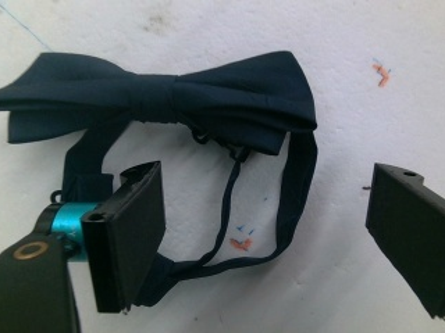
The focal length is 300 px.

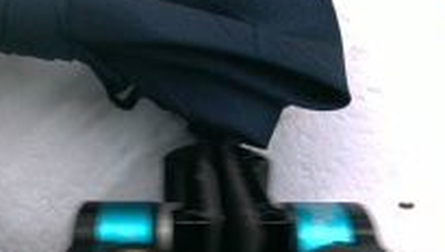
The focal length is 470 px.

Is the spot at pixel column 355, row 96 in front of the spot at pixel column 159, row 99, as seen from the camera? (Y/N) N
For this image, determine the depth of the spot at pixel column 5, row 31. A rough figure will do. 9 centimetres, roughly.
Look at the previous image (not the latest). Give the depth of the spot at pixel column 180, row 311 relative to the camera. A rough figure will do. Its depth is about 12 centimetres.
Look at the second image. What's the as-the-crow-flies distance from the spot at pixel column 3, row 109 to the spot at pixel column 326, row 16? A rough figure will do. Roughly 8 centimetres in a straight line.
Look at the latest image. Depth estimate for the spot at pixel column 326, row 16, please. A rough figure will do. That's 10 centimetres.
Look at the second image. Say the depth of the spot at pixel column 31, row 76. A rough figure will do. 11 centimetres from the camera.
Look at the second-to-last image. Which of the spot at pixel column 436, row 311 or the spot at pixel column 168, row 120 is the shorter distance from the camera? The spot at pixel column 436, row 311 sits closer.
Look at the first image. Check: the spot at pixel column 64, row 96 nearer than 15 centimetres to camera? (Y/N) Y
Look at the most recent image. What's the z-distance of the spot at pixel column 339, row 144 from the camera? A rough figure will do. Close to 12 centimetres.
